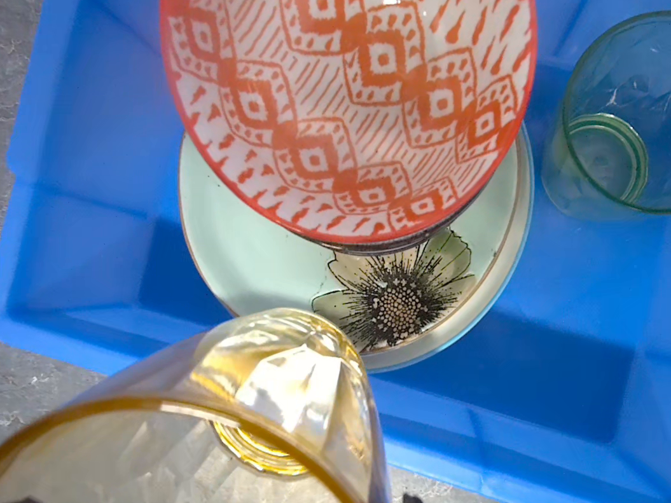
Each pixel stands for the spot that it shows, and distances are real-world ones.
How far are the point at column 94, row 127 and the point at column 39, row 292 from each other?

8.9 cm

So how far away from us is the point at column 324, row 278 in this picture?

25.9 cm

If you measured from the camera, how much farther would the point at column 39, row 292 be than the point at column 599, row 487?

6.7 cm

Length of the straight line joining the point at column 559, row 420 and the point at column 324, row 278?

17.0 cm

